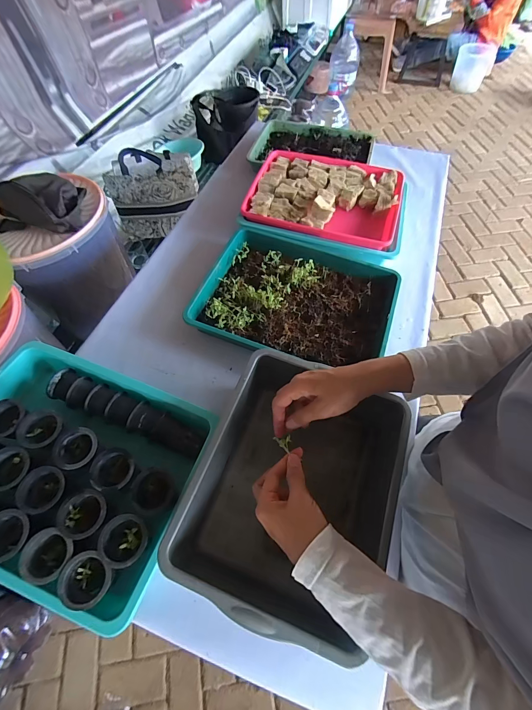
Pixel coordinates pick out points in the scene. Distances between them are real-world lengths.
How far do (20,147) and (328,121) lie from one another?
172.1 centimetres

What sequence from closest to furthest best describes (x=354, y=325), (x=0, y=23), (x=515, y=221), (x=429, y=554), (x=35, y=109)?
(x=429, y=554) < (x=354, y=325) < (x=0, y=23) < (x=35, y=109) < (x=515, y=221)

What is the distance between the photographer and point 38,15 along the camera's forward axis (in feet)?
3.513

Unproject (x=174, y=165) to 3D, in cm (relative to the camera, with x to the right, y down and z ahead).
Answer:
(-34.4, -71.2, 118.0)

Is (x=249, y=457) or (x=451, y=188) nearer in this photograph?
(x=249, y=457)

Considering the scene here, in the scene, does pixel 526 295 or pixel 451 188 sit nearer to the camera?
pixel 526 295

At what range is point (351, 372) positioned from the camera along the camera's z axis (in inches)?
14.02

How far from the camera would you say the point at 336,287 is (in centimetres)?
61.4

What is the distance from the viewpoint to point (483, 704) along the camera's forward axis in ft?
0.761

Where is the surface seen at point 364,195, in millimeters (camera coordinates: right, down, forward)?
(213, -345, 679)

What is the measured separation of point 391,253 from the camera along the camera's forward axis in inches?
24.52

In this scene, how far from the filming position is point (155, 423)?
1.476ft

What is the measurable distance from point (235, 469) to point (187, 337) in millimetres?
254

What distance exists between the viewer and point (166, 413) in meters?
0.457

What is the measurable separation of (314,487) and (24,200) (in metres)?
0.848

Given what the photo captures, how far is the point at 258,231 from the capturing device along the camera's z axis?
2.130 ft

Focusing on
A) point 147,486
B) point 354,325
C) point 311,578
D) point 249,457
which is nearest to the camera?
point 311,578

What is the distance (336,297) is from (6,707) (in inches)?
58.86

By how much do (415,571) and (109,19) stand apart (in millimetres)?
2080

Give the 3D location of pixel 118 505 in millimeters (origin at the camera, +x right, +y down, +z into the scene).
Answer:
(-176, 180, 374)

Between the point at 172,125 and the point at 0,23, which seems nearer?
the point at 0,23

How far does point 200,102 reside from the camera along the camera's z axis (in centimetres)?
152.0

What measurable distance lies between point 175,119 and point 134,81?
0.886 feet
